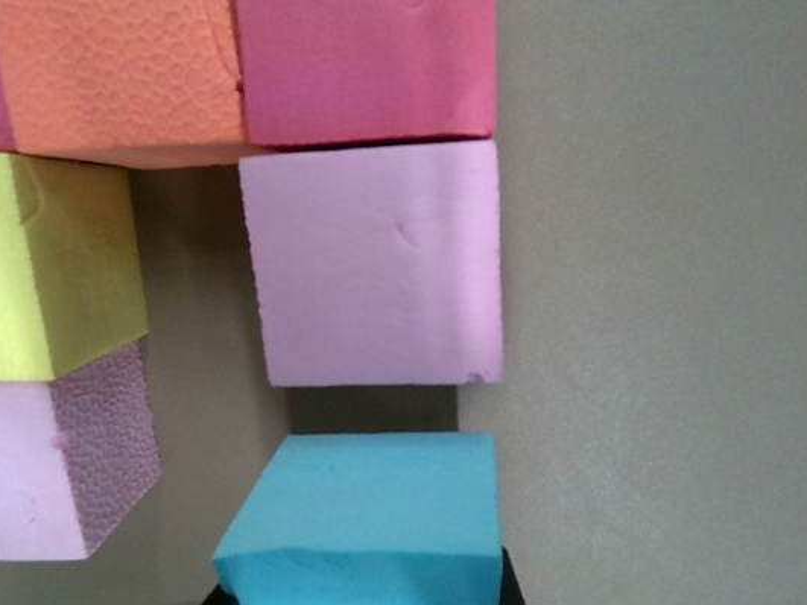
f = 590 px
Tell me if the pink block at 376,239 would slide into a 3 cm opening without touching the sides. No
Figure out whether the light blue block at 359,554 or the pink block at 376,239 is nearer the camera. The light blue block
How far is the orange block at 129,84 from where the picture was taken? Approx. 13.9 cm
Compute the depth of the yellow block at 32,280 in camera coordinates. Approx. 15.4 cm
